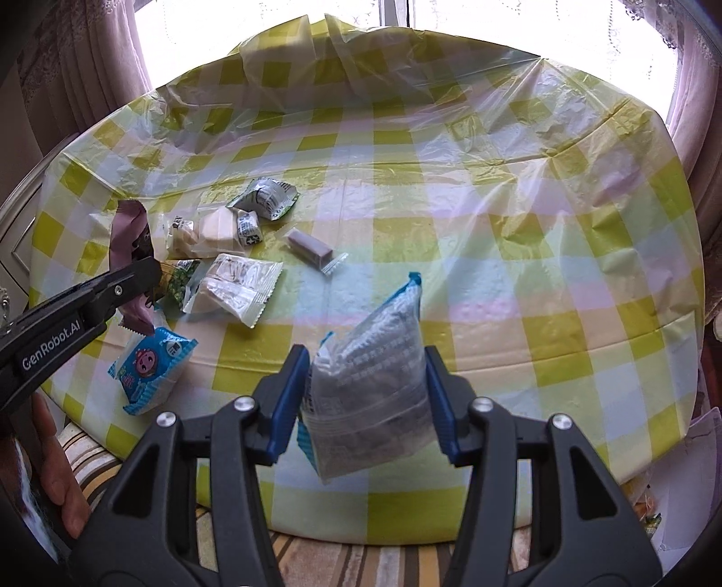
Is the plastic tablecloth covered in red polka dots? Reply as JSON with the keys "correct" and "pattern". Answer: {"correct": false, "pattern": "yellow, white and pale purple checks"}
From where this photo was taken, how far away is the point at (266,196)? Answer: Looks like 254 millimetres.
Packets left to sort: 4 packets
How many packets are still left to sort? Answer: 4 packets
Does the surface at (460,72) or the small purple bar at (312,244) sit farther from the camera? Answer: the surface at (460,72)
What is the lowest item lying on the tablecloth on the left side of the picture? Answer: It is a small blue packet with a pink cartoon character on it.
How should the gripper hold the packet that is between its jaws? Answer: Squeeze it only lightly, so the soft wrapper doesn't burst and the contents aren't crushed.
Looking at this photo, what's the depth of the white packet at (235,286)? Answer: It's about 196 millimetres away.
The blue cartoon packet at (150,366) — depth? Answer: Its depth is about 136 millimetres.
